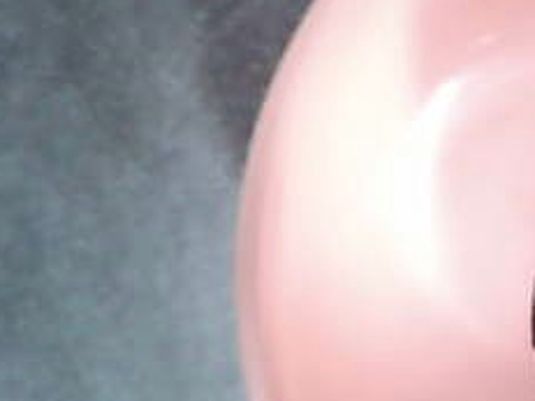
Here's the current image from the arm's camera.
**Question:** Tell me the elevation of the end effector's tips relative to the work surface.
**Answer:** 59 mm.

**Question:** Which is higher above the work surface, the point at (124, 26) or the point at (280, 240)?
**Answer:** The point at (280, 240).

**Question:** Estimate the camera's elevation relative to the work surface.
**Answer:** 182 mm.

